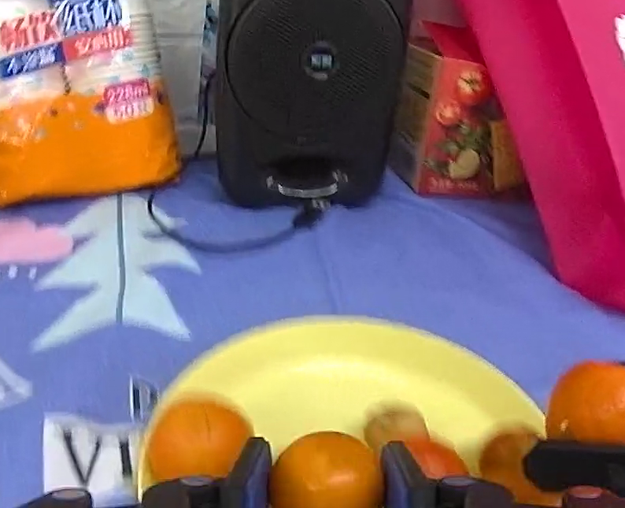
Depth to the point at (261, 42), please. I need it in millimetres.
365
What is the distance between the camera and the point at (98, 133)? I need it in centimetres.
39.3
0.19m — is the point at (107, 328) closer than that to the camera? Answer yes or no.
no
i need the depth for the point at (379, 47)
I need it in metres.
0.381
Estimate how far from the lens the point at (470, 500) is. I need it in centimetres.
9.4
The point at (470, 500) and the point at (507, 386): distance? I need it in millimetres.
190
